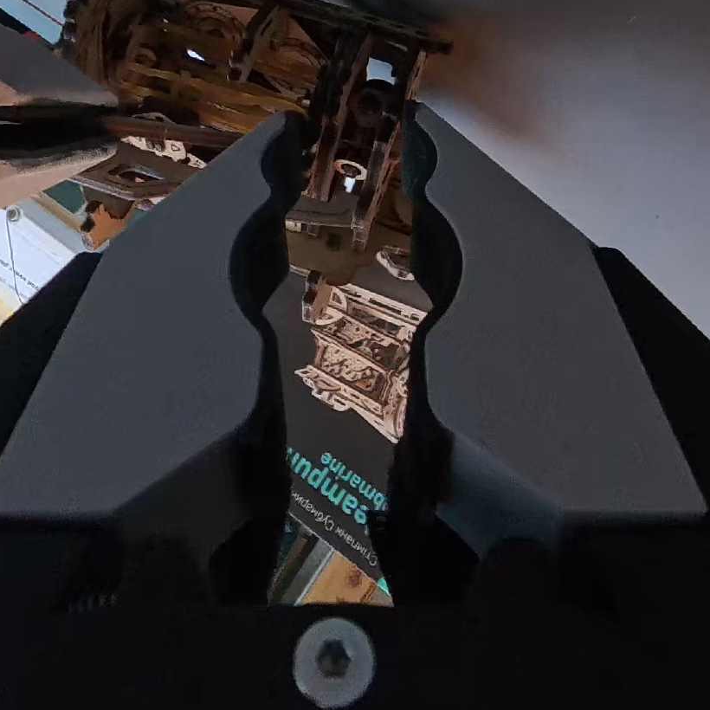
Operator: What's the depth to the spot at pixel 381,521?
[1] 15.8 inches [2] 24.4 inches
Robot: 1
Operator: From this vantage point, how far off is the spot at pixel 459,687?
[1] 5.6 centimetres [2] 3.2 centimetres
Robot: 1
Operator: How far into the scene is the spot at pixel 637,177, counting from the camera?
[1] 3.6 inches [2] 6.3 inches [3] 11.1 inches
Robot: 2
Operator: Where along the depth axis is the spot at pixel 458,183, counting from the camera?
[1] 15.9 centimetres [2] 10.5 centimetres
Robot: 2
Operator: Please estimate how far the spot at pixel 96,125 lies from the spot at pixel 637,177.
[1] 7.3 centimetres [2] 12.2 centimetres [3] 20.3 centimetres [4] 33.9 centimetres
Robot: 2
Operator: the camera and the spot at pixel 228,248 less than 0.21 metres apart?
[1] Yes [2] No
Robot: 1
